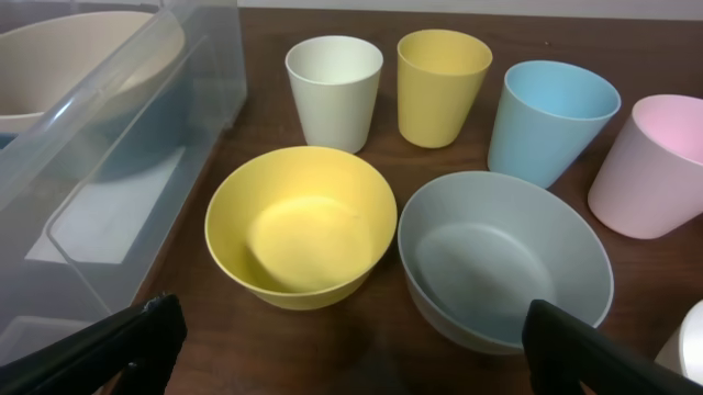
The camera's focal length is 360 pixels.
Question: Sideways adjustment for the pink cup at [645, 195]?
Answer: right by 19.9 centimeters

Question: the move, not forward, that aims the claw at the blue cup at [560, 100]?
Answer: right by 17.0 centimeters, up by 2.3 centimeters

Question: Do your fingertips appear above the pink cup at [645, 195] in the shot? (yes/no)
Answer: no

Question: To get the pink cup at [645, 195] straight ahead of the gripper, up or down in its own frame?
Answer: down

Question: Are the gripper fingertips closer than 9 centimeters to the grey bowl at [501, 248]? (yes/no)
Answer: no

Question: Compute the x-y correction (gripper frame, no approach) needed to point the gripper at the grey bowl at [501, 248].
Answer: right by 11.1 centimeters, down by 7.2 centimeters

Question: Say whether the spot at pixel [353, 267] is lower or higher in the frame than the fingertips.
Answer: higher

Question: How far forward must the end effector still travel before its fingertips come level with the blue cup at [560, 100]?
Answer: 22.1 centimeters

